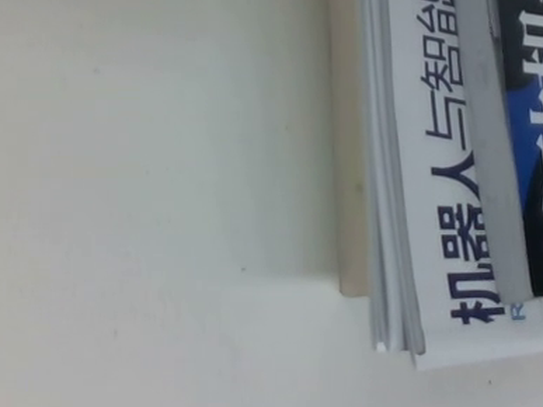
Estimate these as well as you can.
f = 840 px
Measured from the camera, pixel (23, 135) is 267 mm away.
Between pixel (117, 162) and pixel (434, 397), the more distant from the lens is pixel (434, 397).
Pixel (298, 326) is at a depth of 306 mm.
In this image, the depth of pixel (125, 282) is roughly 276 mm.
The range from the camera to pixel (299, 331) is 306 mm.
